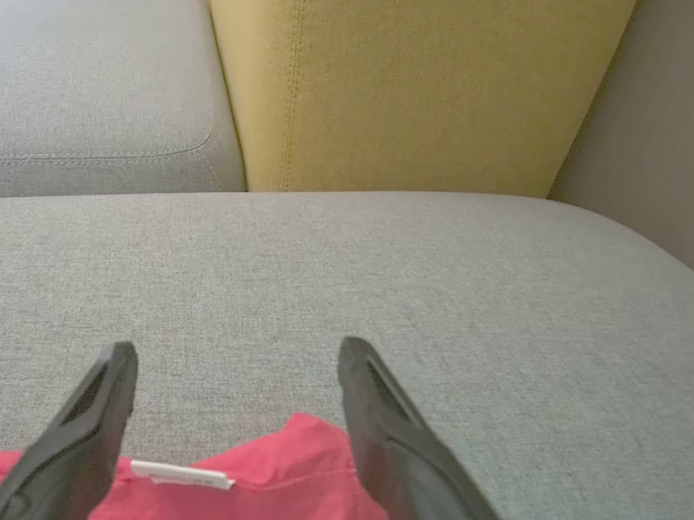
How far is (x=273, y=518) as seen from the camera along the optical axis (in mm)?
150

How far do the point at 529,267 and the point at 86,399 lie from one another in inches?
11.55

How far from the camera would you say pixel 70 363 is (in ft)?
0.635

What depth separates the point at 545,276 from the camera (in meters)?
0.326

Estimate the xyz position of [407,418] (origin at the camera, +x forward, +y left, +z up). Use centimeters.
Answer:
(9.0, -1.1, -2.8)

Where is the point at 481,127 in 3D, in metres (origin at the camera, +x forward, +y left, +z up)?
(0.496, -0.114, 0.116)

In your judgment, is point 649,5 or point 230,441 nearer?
point 230,441

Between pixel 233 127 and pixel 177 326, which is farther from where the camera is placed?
pixel 233 127

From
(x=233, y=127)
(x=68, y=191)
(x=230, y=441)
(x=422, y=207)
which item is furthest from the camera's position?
(x=233, y=127)

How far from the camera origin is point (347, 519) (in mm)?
154

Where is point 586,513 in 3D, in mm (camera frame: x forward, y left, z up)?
(195, -87, -93)

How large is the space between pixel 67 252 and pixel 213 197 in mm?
127

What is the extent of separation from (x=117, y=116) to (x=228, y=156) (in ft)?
0.404

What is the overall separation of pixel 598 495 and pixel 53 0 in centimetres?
102.5

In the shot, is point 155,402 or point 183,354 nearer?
point 155,402

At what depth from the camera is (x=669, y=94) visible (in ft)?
1.565

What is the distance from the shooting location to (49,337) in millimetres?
203

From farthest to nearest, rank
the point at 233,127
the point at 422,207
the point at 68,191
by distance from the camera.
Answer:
1. the point at 233,127
2. the point at 68,191
3. the point at 422,207

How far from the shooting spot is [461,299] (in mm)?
288

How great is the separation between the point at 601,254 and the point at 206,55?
0.604 metres

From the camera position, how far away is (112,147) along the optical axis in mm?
474

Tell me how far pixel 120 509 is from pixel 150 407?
47mm

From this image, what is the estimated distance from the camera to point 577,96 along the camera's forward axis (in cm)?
50.9
